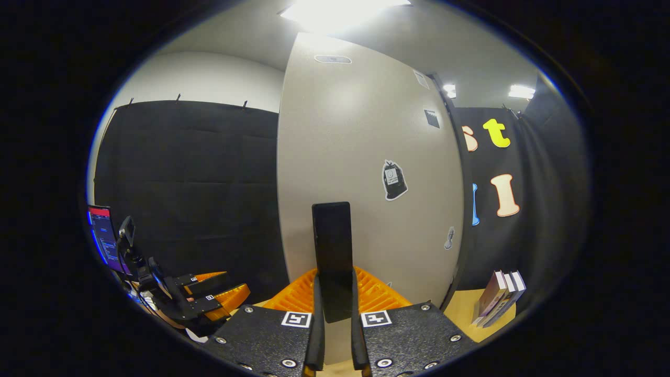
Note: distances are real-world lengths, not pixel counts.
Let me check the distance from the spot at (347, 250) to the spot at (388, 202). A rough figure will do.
Close to 7 cm.
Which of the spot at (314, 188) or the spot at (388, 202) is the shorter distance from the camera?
Closer: the spot at (314, 188)
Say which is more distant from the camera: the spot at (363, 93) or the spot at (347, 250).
That's the spot at (363, 93).
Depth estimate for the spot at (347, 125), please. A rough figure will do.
Roughly 15 cm from the viewpoint.
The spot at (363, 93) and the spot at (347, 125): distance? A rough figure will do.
Roughly 6 cm.
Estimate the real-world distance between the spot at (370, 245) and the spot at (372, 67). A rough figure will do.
About 26 cm apart.
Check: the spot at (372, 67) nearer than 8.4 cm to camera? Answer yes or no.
no
